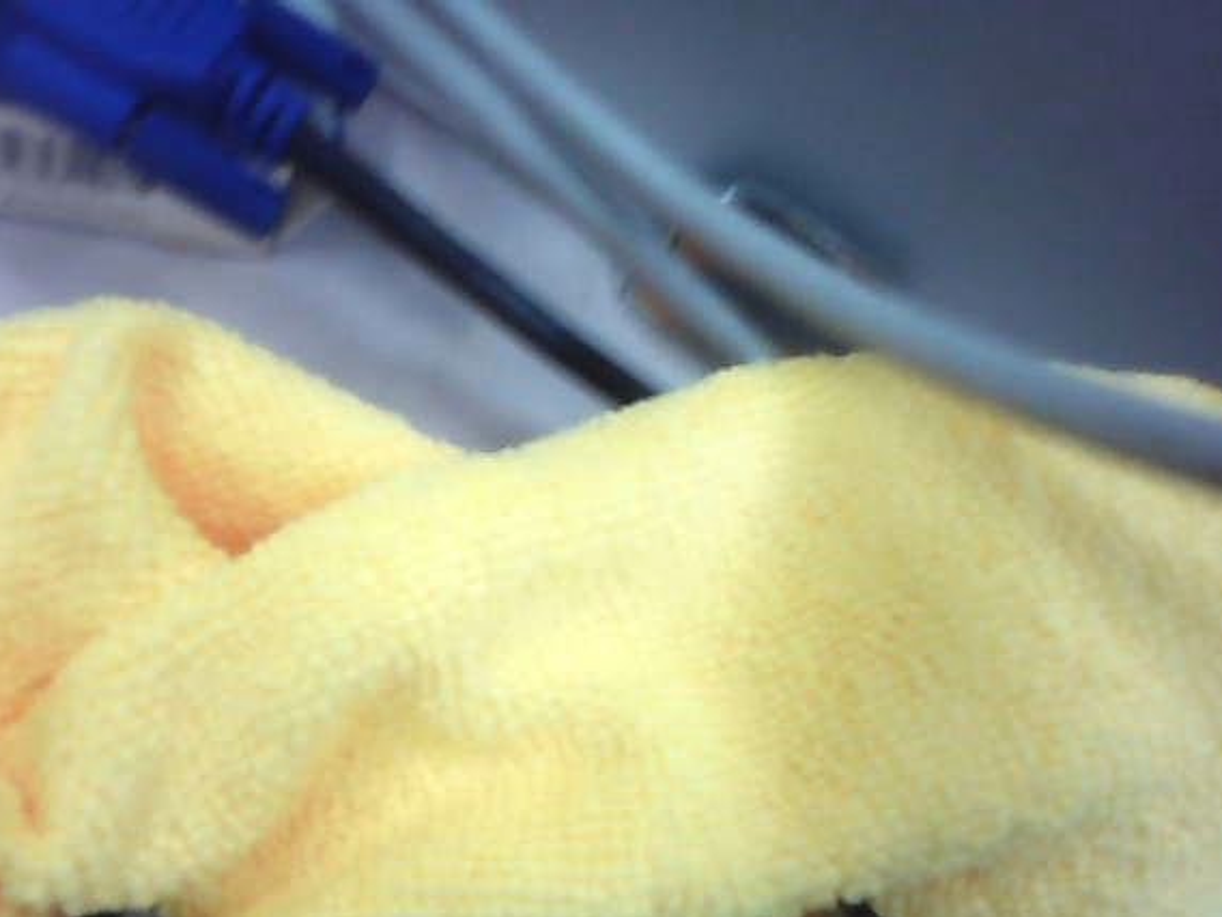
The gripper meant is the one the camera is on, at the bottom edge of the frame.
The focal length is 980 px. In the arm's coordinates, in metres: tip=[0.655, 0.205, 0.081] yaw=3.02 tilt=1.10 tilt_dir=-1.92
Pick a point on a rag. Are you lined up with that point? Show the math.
Rag: pixel (569, 644)
Going straight down, the gripper lands at: (486, 894)
Offset right in the image ~ 0.003 m
Offset up in the image ~ 0.023 m
Image right, in the arm's axes = (cos(yaw), sin(yaw)) = (cos(3.02), sin(3.02)) = (-0.993, 0.121)
Image up, in the arm's axes = (-sin(yaw), cos(yaw)) = (-0.121, -0.993)
Move = offset right * image right + offset up * image up = 0.003 * (-0.993, 0.121) + 0.023 * (-0.121, -0.993) = (-0.006, -0.022) m
Target = tip + move = (0.655, 0.205) + (-0.006, -0.022) = (0.649, 0.183) m
Distance to move = sqrt((-0.006)**2 + (-0.022)**2) = 0.023 m
Lined up (within 0.02 m)? 0.023 >= 0.02, so no
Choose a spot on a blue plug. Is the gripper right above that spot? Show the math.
Blue plug: pixel (160, 97)
Going straight down, the gripper lands at: (486, 894)
Offset right in the image ~ -0.048 m
Offset up in the image ~ 0.080 m
Image right, in the arm's axes = (cos(yaw), sin(yaw)) = (cos(3.02), sin(3.02)) = (-0.993, 0.121)
Image up, in the arm's axes = (-sin(yaw), cos(yaw)) = (-0.121, -0.993)
Move = offset right * image right + offset up * image up = -0.048 * (-0.993, 0.121) + 0.080 * (-0.121, -0.993) = (0.038, -0.085) m
Target = tip + move = (0.655, 0.205) + (0.038, -0.085) = (0.693, 0.120) m
Distance to move = sqrt(0.038**2 + (-0.085)**2) = 0.093 m
Lined up (within 0.02 m)? 0.093 >= 0.02, so no
